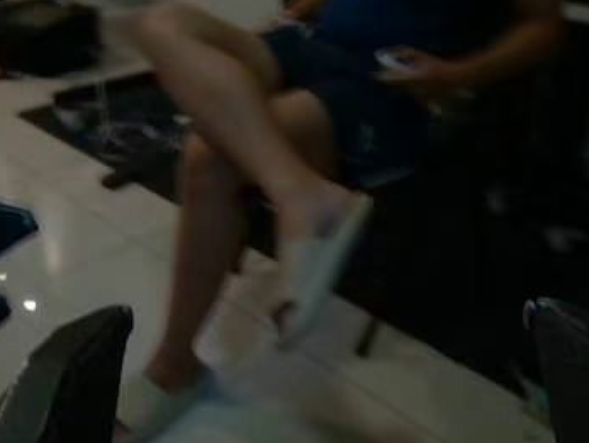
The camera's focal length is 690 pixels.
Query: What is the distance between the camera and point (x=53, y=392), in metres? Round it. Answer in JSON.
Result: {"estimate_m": 0.08}
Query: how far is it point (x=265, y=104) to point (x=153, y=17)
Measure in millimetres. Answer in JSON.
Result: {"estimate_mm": 236}
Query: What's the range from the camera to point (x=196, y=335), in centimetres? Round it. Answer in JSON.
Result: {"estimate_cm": 118}
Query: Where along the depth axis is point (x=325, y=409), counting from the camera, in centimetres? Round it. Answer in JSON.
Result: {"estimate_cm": 121}
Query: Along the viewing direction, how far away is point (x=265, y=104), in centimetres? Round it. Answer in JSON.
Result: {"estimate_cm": 101}
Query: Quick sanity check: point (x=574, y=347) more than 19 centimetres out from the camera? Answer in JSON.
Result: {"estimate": false}
